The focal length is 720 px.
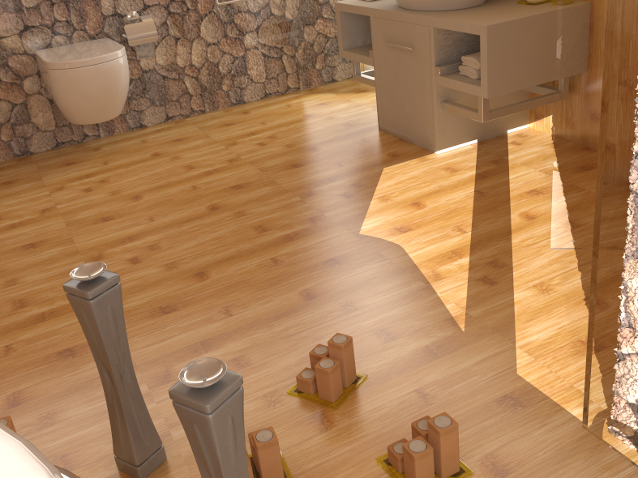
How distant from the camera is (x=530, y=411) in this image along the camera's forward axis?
61.8 inches

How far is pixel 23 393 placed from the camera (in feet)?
6.01

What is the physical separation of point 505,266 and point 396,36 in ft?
4.43

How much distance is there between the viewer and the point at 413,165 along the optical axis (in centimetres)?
297

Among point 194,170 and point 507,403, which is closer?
point 507,403

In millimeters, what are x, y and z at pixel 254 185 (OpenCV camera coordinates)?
(-268, -223, 2970)

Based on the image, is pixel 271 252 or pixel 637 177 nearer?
pixel 637 177

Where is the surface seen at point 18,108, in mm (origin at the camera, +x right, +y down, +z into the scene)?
(-1504, -655, 3578)

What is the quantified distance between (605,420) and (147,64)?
3.07 meters

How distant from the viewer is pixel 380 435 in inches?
61.1

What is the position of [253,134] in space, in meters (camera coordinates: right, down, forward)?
(-0.33, -0.52, 3.60)

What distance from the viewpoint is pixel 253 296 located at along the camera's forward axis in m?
2.14

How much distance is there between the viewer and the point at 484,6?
9.53 feet

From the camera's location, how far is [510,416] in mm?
1561

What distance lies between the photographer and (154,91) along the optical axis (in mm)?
3863

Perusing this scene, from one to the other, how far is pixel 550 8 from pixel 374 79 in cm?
90

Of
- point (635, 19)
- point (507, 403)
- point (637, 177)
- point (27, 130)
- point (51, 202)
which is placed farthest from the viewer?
point (27, 130)

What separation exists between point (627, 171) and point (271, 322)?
109cm

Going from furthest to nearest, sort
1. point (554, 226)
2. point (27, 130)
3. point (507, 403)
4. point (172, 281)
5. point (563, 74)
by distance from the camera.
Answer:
point (27, 130)
point (172, 281)
point (554, 226)
point (563, 74)
point (507, 403)

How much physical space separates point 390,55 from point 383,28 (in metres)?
0.12

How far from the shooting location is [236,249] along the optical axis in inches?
96.2

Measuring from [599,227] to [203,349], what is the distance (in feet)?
3.53

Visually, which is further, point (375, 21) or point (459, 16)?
point (375, 21)
